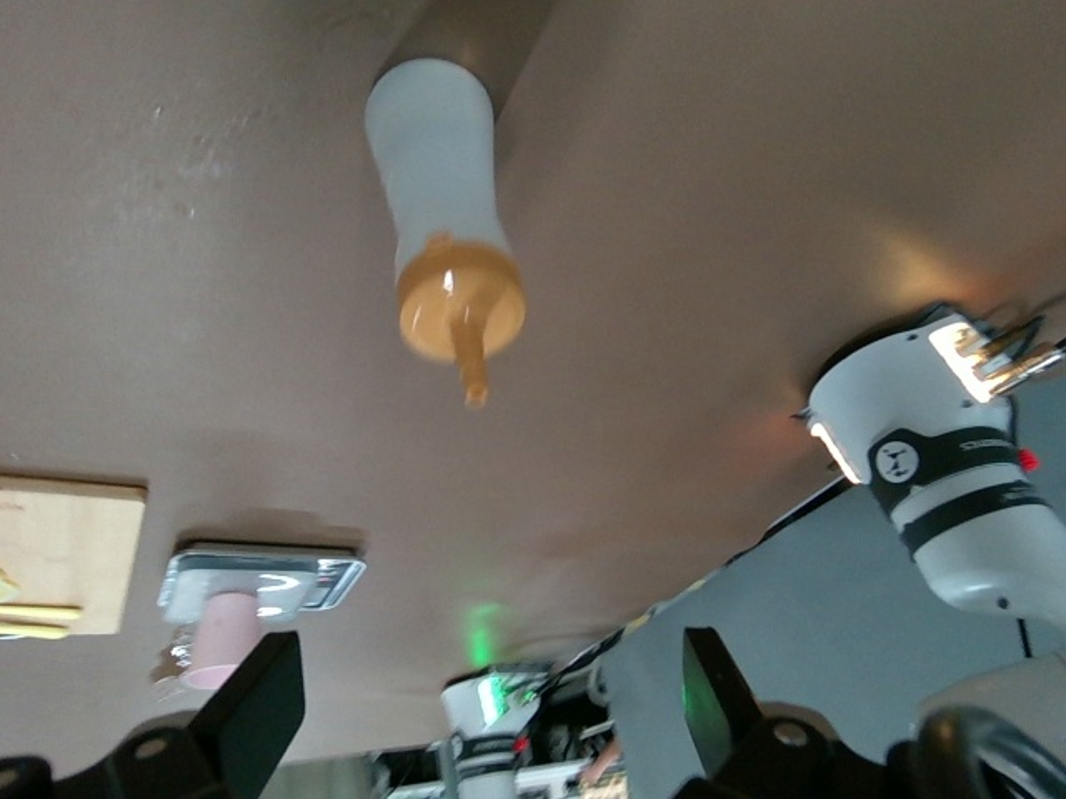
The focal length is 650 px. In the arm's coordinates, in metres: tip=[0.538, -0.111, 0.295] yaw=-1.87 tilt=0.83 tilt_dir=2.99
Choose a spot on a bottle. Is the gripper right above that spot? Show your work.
Bottle: pixel (435, 200)
Where the gripper would land: (424, 98)
Gap right in the picture ≈ -0.001 m
Gap up in the picture ≈ -0.009 m
Picture right, in the arm's axes = (cos(yaw), sin(yaw)) = (cos(-1.87), sin(-1.87)) = (-0.295, -0.956)
Picture up, in the arm's axes = (-sin(yaw), cos(yaw)) = (0.956, -0.295)
Move = gap right × picture right + gap up × picture up = -0.001 × (-0.295, -0.956) + (-0.009) × (0.956, -0.295) = (-0.008, 0.004) m
New position = tip + move = (0.538, -0.111) + (-0.008, 0.004) = (0.530, -0.107) m
Length of the move = √((-0.008)² + 0.004²) = 0.009 m
Lined up (within 0.02 m)? 0.009 < 0.02, so yes
